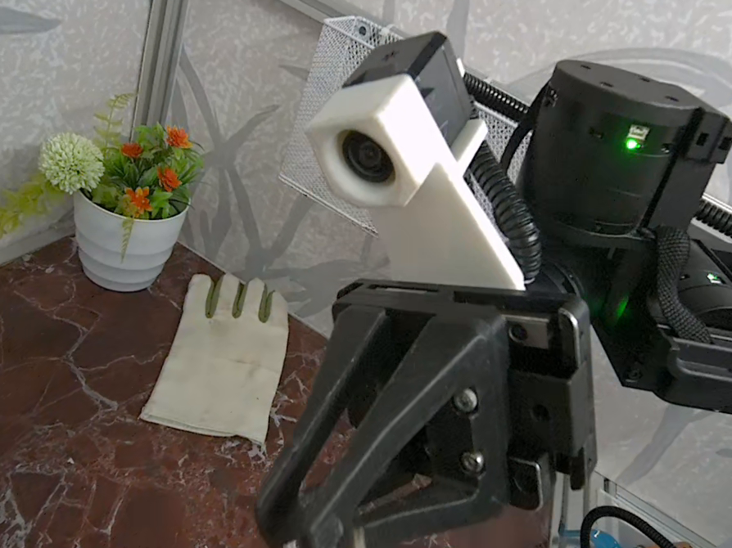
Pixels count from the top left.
<question>Please work out how wide the glove located at <220, 374> is.</question>
<answer>13.0 cm.</answer>
<question>Distance of the glove located at <220, 374> from the lens?</question>
<answer>64.0 cm.</answer>
<question>Report the depth value at the flower pot.</question>
<answer>63.2 cm.</answer>
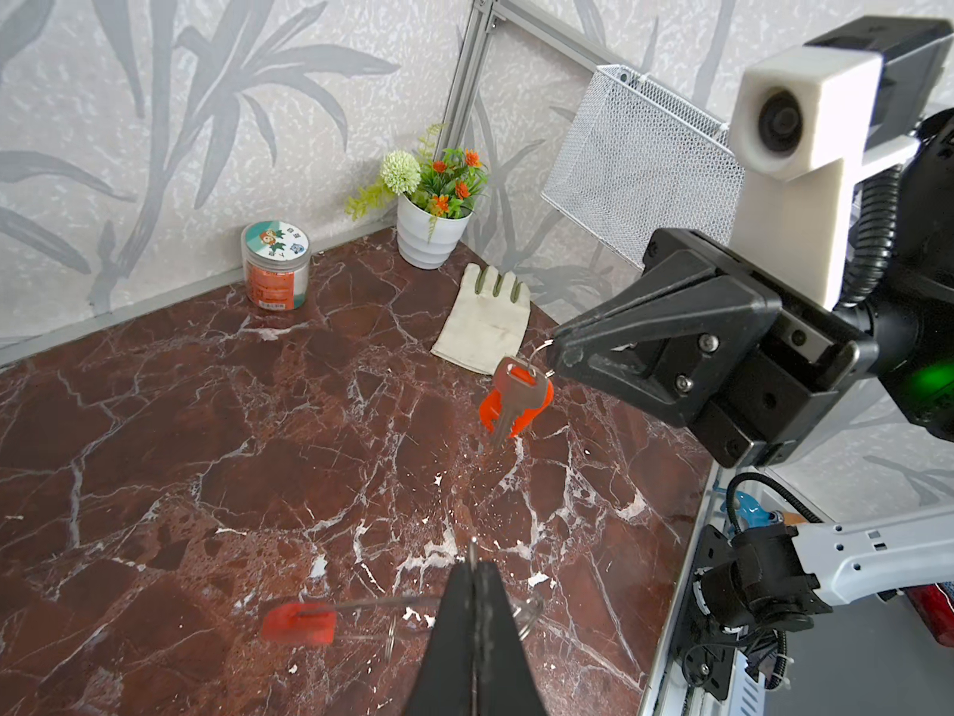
<question>Distance of the pale glove from the lens?</question>
<answer>68.2 cm.</answer>
<question>Report the depth value at the jar.</question>
<answer>52.8 cm.</answer>
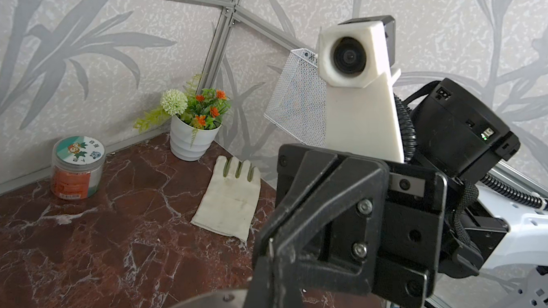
<question>Distance of the pale glove from the lens?</question>
<answer>66.2 cm.</answer>
<question>Report the depth value at the white flower pot.</question>
<answer>70.1 cm.</answer>
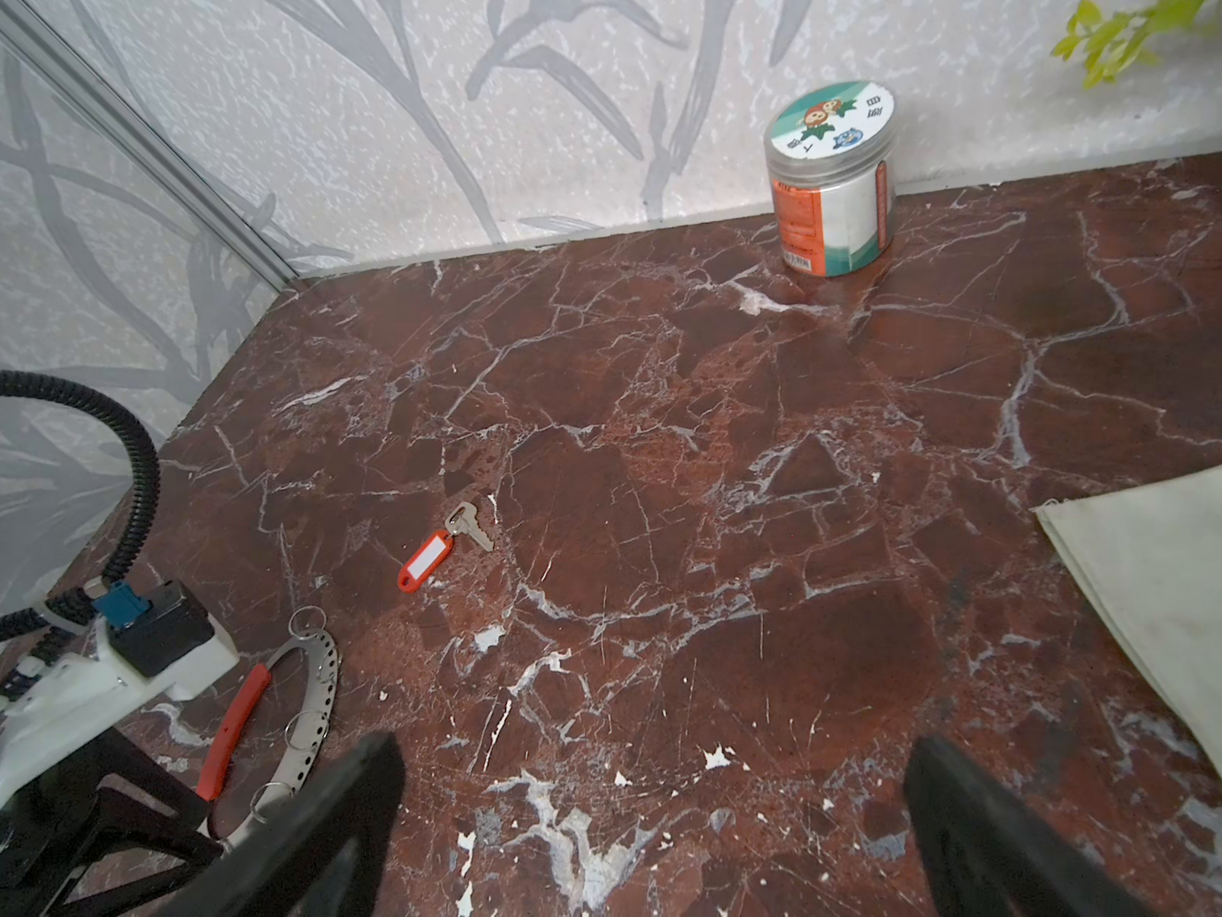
<question>Distance of the jar from the lens?</question>
<answer>32.3 cm.</answer>
<question>Report the depth value at the key tag located at <433, 552>.</question>
<answer>37.4 cm.</answer>
